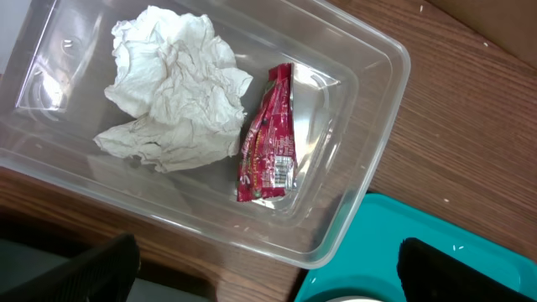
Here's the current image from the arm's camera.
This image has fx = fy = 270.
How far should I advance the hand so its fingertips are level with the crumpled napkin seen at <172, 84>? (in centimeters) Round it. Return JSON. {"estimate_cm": 18}
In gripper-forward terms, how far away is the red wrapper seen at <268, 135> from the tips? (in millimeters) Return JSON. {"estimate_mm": 172}
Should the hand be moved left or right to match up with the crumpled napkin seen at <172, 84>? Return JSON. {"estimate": "left"}
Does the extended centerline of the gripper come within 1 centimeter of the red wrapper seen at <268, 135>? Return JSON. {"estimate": false}
